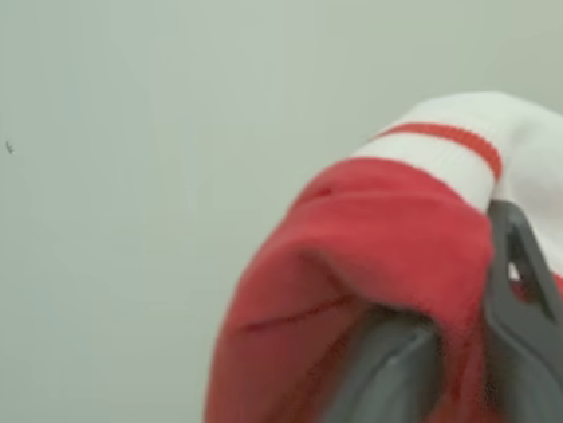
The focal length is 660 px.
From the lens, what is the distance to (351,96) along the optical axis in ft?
2.415

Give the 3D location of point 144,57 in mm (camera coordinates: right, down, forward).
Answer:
(-108, -126, 582)

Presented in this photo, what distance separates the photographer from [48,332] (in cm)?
56.8

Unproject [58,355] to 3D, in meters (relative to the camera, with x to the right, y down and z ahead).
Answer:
(-0.170, 0.113, 0.574)

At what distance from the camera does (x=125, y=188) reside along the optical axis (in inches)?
23.19

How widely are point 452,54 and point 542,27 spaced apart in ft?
0.802

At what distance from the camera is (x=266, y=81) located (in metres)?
0.664

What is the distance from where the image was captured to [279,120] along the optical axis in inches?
26.72

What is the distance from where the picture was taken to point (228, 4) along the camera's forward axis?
0.624 m

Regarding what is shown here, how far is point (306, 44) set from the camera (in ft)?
2.252

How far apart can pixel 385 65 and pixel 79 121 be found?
0.353 meters

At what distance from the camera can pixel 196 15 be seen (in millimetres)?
605

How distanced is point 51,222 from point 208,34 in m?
0.206

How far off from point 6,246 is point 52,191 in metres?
0.051

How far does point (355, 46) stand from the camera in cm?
73.0

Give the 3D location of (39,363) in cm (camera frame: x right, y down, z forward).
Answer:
(-18.1, 11.7, 56.6)
